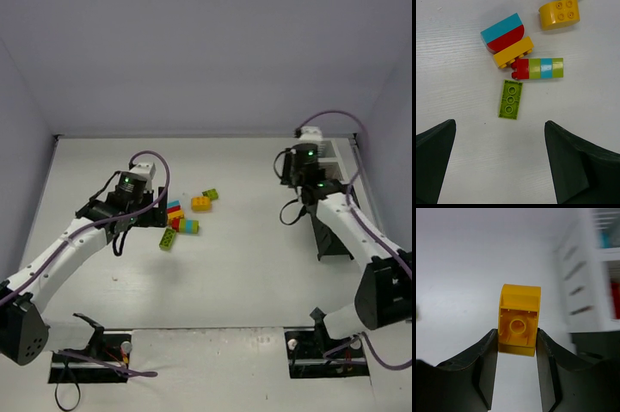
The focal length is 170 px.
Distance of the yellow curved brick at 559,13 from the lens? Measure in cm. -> 25.3
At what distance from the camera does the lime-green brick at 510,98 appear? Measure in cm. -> 28.0
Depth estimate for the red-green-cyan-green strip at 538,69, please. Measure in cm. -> 26.5
